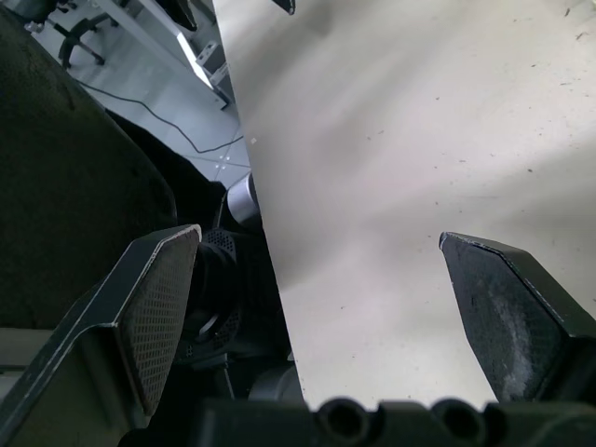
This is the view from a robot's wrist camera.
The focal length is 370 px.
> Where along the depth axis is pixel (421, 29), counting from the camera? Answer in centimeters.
Around 22.1 centimeters.
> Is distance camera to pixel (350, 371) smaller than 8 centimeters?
No
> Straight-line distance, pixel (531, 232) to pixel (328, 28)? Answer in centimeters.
About 20.4 centimeters.
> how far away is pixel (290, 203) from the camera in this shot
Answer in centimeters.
Approximately 23.9 centimeters.
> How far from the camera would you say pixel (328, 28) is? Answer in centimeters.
Somewhere near 26.9 centimeters.
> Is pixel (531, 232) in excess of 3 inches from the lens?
Yes
